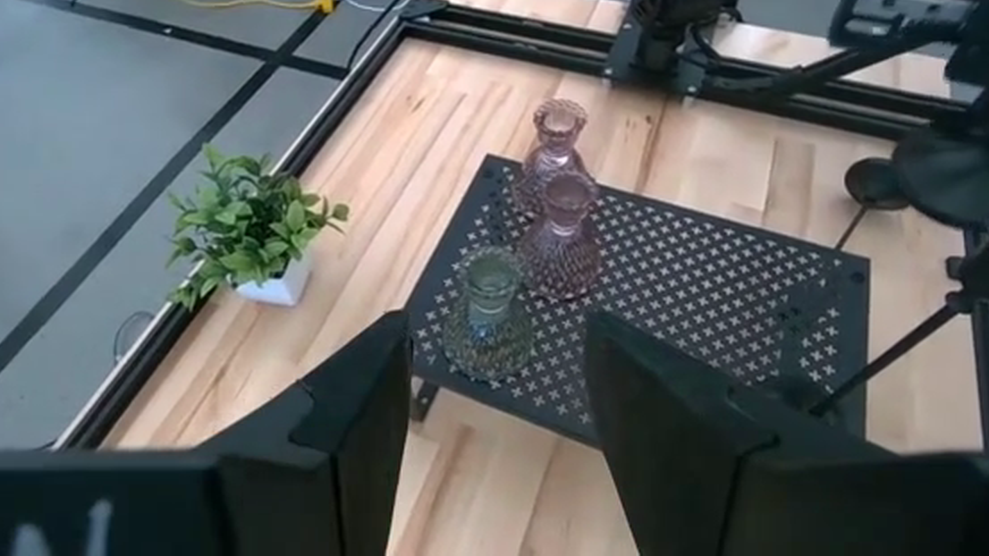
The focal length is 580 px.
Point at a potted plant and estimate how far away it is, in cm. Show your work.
Location: (251, 222)
Opposite edges: (207, 294), (278, 173)
Size in the image = sqrt((278 - 207)^2 + (294 - 173)^2) = 140 px
Actual size: about 13.0 cm
Distance = focal length * actual size / size in the image = 580 * 13.0 / 140 = 53.9 cm
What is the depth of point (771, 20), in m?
2.16
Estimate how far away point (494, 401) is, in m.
0.40
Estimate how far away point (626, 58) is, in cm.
76.2
